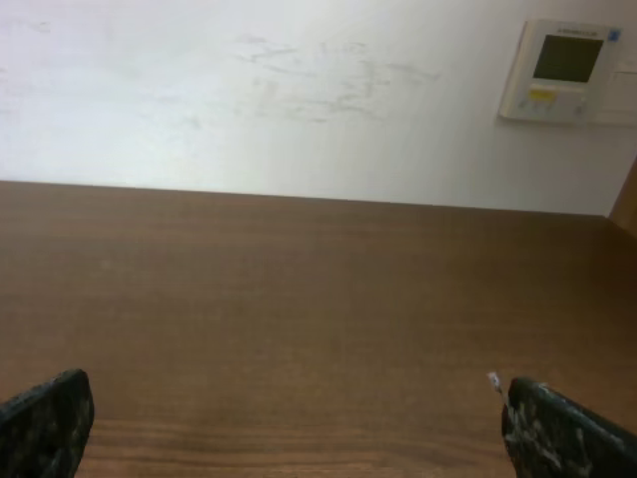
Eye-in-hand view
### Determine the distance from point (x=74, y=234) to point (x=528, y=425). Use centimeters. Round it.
50

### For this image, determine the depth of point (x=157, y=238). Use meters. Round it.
0.49

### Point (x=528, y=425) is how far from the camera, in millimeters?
87

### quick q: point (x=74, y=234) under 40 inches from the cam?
Yes.

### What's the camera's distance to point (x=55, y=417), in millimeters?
79

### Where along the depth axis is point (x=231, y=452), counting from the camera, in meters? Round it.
0.27

